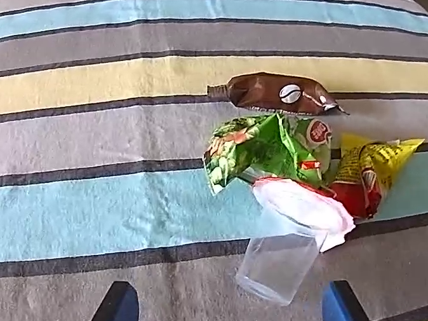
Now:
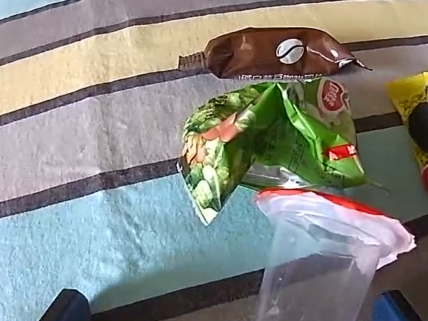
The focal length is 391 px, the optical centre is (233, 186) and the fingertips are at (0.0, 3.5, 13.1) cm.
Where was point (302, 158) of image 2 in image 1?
[287, 168]
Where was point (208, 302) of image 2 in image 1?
[212, 254]
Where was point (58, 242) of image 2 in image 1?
[107, 202]
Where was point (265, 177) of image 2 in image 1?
[259, 176]
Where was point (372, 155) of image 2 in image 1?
[339, 175]
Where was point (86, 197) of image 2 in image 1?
[130, 175]
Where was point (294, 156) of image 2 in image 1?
[283, 167]
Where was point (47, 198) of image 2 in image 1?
[100, 171]
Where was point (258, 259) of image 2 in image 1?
[248, 231]
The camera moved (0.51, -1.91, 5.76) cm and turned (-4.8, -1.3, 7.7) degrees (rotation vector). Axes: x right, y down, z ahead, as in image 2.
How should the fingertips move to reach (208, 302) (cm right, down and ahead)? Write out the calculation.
Match in image 1: (212, 254)
Lens distortion: small
Without the rotation = (212, 254) rotated by (4.8, 1.3, -7.7) degrees = (228, 222)
Shift in y = 222 - 302 = -80 px
Pixels from centre = 222 - 186 = 36 px
Depth = (focal length * move down - pixels from centre * move ahead) / shift = (391 * (-1.91) - 36 * 5.76) / (-80) = (-746.81 - 207.36) / (-80) = -954.17 / (-80) = 11.9 cm
Right of the camera = (x - centre x) * depth / focal length = (208 - 233) * 11.9 / 391 = -0.8 cm
Down from the camera = (y - centre y) * depth / focal length = (302 - 186) * 11.9 / 391 = 3.5 cm
From the fingertips = (right, down, depth) - fingertips = (-0.8, 3.5, 11.9) - (0.0, 3.5, 13.1) = (-0.8, 0.0, -1.2) cm
Between the fingers? yes
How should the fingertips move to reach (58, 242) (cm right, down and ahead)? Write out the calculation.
Match in image 1: (107, 202)
Lens distortion: too large to triangulate
Depth by eye ~ 12.6 cm
Right of the camera ~ -6.1 cm
Down from the camera ~ 2.0 cm
From the fingertips = (right, down, depth) - fingertips = (-6.1, 2.0, 12.6) - (0.0, 3.5, 13.1) = (-6.1, -1.5, -0.5) cm
Between the fingers? no
